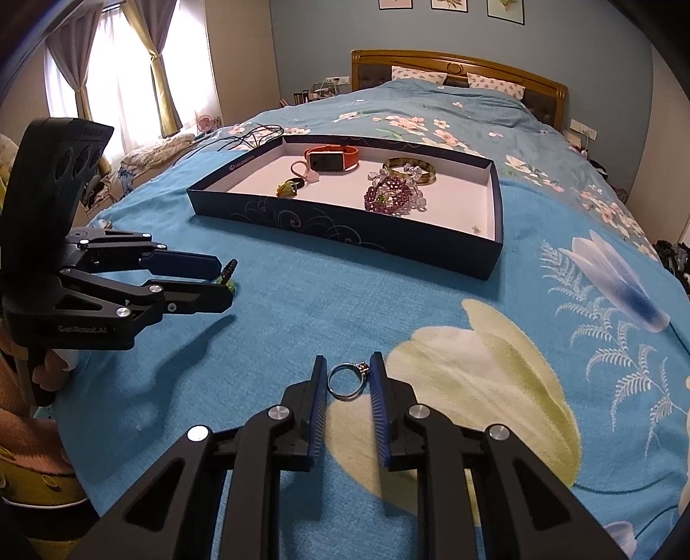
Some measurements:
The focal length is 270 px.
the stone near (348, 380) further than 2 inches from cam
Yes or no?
yes

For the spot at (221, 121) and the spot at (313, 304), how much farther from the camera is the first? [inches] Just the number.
66.5

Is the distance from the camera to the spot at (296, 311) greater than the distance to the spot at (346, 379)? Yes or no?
yes

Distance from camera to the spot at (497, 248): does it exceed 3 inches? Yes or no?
yes

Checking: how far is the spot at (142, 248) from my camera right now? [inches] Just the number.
5.6

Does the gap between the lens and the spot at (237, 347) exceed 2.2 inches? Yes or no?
yes

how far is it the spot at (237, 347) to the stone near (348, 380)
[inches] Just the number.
2.6

